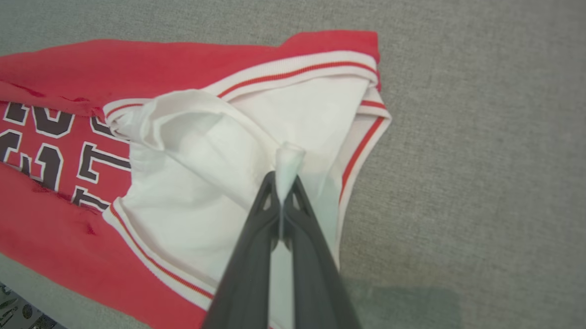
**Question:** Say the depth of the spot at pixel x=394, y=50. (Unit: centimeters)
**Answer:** 15.0 cm.

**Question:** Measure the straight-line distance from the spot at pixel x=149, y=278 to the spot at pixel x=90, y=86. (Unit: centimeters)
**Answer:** 13.8 cm.

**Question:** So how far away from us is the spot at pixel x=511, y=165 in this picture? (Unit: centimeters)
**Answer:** 13.3 cm.

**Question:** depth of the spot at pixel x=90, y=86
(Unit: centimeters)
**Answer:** 16.2 cm.

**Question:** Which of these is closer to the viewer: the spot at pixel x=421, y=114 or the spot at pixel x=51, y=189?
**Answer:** The spot at pixel x=421, y=114.

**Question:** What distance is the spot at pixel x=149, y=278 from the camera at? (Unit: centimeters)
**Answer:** 14.2 cm.

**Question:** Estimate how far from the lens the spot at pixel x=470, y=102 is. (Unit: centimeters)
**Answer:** 14.1 cm.

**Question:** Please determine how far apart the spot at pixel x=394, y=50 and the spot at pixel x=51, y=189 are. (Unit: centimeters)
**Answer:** 25.8 cm.

